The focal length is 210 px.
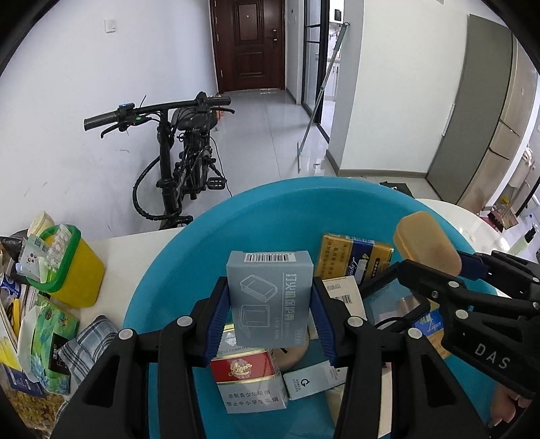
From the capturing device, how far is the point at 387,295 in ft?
0.664

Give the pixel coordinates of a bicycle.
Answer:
[182, 159]

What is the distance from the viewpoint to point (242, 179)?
1.529 metres

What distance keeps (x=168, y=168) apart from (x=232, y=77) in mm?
3406

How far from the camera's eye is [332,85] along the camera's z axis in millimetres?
1921

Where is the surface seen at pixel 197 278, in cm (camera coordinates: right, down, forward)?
(-6.3, 4.3, 17.0)

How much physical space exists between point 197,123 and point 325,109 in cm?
200.2

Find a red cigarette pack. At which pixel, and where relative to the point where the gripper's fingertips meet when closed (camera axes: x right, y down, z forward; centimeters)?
[246, 375], offset (-1.9, 8.7, 0.9)

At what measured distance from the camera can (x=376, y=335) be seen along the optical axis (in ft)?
0.216

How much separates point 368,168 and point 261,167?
87.5 centimetres

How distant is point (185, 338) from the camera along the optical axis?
0.226 feet

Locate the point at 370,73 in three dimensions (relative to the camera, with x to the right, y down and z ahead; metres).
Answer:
(0.612, -0.941, 0.885)

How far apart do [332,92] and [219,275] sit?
8.633ft

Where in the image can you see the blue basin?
(209, 236)

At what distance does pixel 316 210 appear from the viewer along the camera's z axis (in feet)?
0.710

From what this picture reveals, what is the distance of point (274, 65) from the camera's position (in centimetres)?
279.8

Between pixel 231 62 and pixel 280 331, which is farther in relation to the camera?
pixel 231 62

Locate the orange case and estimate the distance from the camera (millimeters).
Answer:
[425,243], 118 millimeters

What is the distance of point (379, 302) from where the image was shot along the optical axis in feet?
0.668

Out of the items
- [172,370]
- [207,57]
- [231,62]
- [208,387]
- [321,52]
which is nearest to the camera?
[172,370]

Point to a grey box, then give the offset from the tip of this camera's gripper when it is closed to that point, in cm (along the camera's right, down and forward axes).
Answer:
[270,297], offset (0.1, 0.3, -2.2)

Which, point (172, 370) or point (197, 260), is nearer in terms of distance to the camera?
point (172, 370)
